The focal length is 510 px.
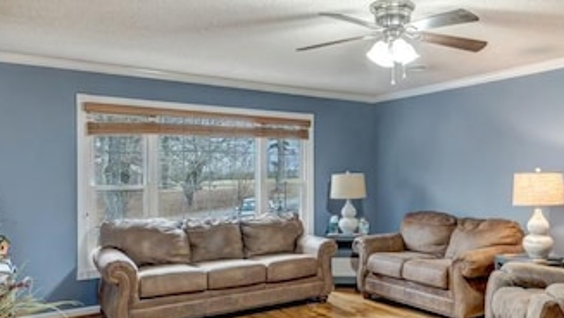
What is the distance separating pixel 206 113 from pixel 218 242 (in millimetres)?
1440

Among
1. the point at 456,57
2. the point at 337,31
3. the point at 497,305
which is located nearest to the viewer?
the point at 497,305

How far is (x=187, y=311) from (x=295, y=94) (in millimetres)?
2927

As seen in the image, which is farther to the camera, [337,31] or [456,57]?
[456,57]

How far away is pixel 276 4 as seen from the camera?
3.22m

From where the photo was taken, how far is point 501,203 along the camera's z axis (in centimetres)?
503

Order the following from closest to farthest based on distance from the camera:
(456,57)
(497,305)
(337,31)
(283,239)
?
(497,305)
(337,31)
(456,57)
(283,239)

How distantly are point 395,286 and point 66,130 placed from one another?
11.2 ft

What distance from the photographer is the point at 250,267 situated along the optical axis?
4782 mm

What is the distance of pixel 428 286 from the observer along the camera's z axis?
4490 millimetres

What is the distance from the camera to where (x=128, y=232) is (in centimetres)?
490

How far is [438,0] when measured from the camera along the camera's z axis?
9.73ft

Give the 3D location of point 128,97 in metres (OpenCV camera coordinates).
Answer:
(-1.47, -0.60, 5.35)

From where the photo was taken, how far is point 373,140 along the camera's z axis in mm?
6862

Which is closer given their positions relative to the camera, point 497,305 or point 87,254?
point 497,305

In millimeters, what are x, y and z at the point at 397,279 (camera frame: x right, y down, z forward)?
(1145, 1179, 4844)

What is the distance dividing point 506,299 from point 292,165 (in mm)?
3592

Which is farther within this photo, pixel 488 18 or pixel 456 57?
pixel 456 57

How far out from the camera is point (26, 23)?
391 cm

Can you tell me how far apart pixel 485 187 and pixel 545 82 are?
1.27 meters

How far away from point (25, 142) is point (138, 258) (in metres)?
1.42

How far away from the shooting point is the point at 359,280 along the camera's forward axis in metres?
5.32

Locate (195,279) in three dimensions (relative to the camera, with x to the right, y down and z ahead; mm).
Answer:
(-713, 1037, 4526)
